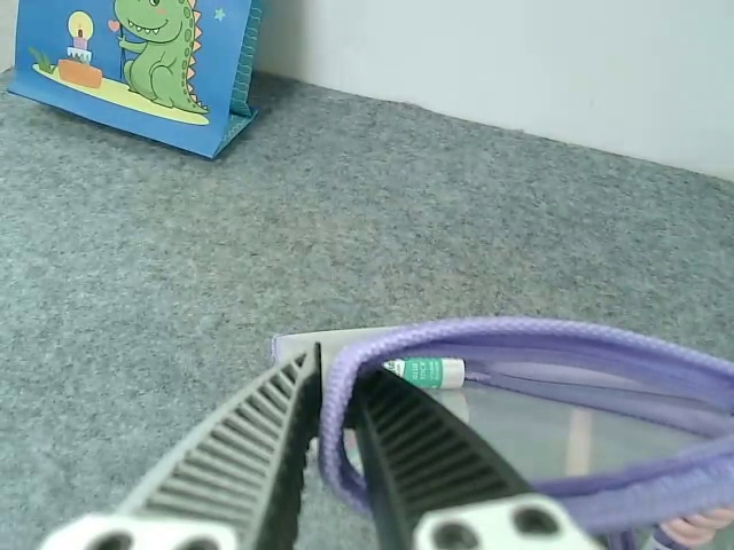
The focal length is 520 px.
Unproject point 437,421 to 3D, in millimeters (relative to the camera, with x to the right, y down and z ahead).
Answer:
(15, 30, 108)

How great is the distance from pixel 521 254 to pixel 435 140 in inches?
5.85

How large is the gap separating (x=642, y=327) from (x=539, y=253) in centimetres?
8.6

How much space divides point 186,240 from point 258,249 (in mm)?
53

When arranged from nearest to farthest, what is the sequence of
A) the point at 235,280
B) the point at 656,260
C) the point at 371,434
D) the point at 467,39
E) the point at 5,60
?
the point at 371,434, the point at 235,280, the point at 656,260, the point at 467,39, the point at 5,60

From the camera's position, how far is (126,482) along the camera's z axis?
0.267 metres

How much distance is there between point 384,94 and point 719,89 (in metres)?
0.287

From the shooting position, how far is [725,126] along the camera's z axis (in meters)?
0.447

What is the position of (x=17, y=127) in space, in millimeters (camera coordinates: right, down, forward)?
(-295, -127, 440)

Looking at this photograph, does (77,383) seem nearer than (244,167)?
Yes

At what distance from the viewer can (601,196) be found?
0.445 meters

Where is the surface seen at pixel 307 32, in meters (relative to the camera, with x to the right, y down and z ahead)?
(-0.053, -0.228, 0.486)

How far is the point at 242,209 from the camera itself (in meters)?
0.400

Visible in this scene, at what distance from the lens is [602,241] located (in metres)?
0.410

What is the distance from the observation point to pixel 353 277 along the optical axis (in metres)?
0.366

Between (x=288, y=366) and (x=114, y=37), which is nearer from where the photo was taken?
(x=288, y=366)

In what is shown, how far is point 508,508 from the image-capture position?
0.257 ft

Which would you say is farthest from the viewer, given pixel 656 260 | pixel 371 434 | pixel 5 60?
pixel 5 60

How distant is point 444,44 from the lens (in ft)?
1.515

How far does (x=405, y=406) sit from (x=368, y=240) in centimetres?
28.1

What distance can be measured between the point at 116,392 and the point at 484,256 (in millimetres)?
262

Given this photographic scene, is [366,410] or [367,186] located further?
[367,186]

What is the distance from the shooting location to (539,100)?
47.4 centimetres
